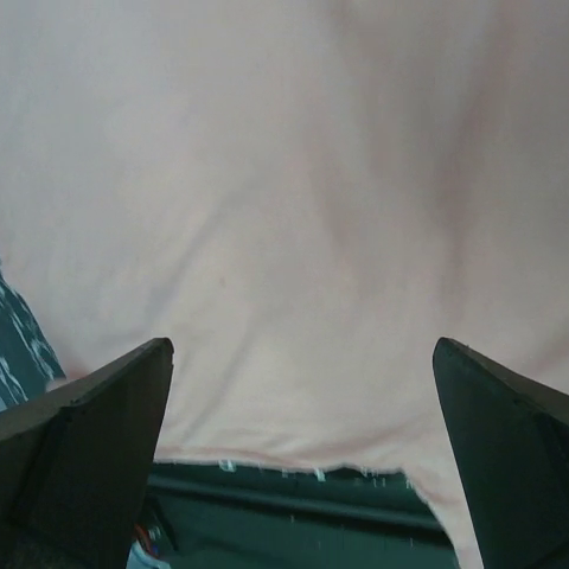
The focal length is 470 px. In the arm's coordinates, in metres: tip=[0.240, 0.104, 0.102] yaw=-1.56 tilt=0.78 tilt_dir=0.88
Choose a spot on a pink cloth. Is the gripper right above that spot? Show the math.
Pink cloth: pixel (302, 213)
Going straight down, the gripper lands at: (423, 268)
Error right in the image ~ -0.068 m
Error up in the image ~ 0.017 m
Image right, in the arm's axes = (cos(yaw), sin(yaw)) = (cos(-1.56), sin(-1.56)) = (0.011, -1.000)
Image up, in the arm's axes = (-sin(yaw), cos(yaw)) = (1.000, 0.011)
Move = error right * image right + error up * image up = -0.068 * (0.011, -1.000) + 0.017 * (1.000, 0.011) = (0.016, 0.068) m
Goal = tip + move = (0.240, 0.104) + (0.016, 0.068) = (0.256, 0.172) m
Distance to move = sqrt(0.016**2 + 0.068**2) = 0.070 m
Lined up (within 0.02 m)? 0.070 >= 0.02, so no
